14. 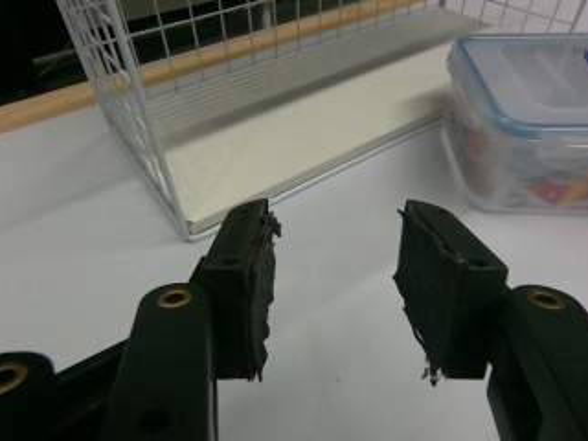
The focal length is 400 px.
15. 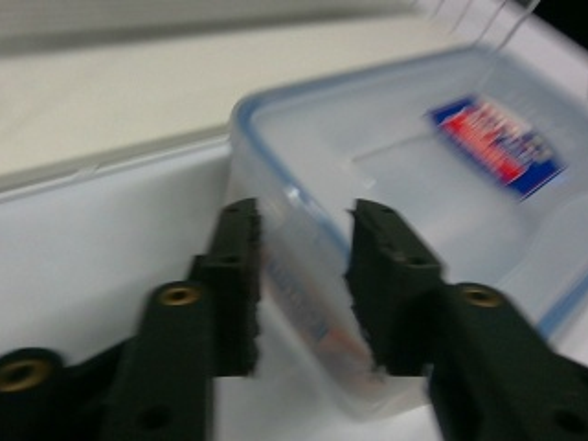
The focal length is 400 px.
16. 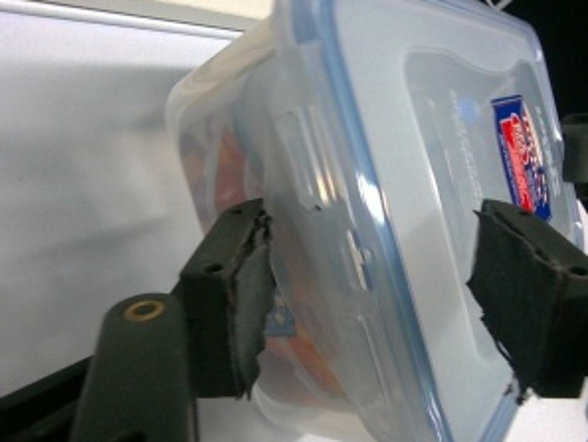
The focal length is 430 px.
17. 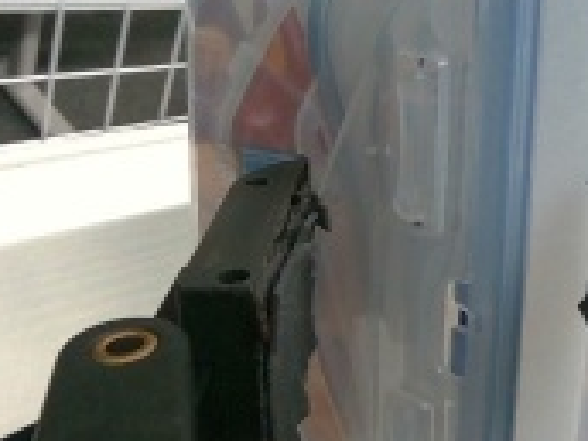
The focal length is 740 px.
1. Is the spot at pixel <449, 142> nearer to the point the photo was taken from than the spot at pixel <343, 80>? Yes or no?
yes
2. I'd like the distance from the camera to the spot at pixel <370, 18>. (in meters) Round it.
roughly 0.11 m
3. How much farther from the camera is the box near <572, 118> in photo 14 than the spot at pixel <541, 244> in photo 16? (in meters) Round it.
0.14 m
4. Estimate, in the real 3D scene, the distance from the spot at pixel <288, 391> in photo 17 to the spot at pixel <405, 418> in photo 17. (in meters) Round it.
roughly 0.04 m
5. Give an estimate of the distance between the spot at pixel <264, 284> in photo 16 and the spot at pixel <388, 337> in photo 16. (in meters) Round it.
roughly 0.03 m
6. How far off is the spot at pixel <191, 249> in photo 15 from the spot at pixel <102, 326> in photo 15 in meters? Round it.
roughly 0.05 m
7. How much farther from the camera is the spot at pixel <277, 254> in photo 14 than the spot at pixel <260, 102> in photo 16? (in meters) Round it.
0.14 m
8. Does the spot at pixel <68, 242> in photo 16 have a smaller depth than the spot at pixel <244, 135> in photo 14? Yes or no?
yes
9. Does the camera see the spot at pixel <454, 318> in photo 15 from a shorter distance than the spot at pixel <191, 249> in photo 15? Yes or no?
yes
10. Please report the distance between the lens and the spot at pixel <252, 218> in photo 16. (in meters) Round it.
roughly 0.09 m
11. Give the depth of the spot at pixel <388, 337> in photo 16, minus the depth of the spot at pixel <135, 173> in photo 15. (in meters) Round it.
-0.11 m
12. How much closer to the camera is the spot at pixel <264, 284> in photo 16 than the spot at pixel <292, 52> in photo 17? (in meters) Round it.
0.05 m
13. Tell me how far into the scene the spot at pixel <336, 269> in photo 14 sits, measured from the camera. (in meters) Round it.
roughly 0.23 m
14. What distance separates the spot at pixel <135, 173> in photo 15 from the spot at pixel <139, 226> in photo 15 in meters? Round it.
roughly 0.03 m
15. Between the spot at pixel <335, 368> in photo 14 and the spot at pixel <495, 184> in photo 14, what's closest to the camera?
the spot at pixel <335, 368> in photo 14
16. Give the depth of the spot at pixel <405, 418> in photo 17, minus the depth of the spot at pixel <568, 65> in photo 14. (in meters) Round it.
-0.13 m
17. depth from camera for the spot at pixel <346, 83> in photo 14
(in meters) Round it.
roughly 0.35 m
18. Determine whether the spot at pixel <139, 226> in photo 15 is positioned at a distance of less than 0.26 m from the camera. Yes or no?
yes
